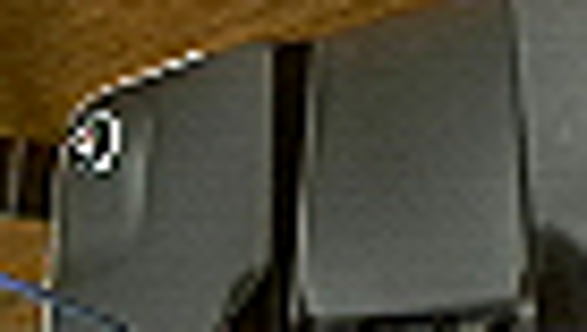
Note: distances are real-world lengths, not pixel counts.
Distance, the spot at pixel <293, 123> to the spot at pixel <310, 310>? Roughly is fine. Reply in plain English.
My estimate is 0.14 m.
Could you figure out which of the spot at pixel <55, 21> and the spot at pixel <540, 29> is farther away? Reply in plain English.
I'd go with the spot at pixel <55, 21>.
Could you estimate how far the spot at pixel <233, 12> is from the camera? Roughly is fine. Reply in plain English.
Depth: 0.78 m.
What distance separates the spot at pixel <557, 225> from the camera? Roughly is fine. Reply in plain English.
Close to 0.42 m.
Is the spot at pixel <63, 21> farther from the camera than the spot at pixel <310, 310>, or is it the other way around? Reply in plain English.
The spot at pixel <63, 21> lies farther out.
What's the distance between the spot at pixel <63, 21> and the spot at pixel <557, 225>? Roughly is fine. Reply in plain English.
Looks like 0.70 m.
The spot at pixel <293, 123>: less than 0.3 m from camera?
No
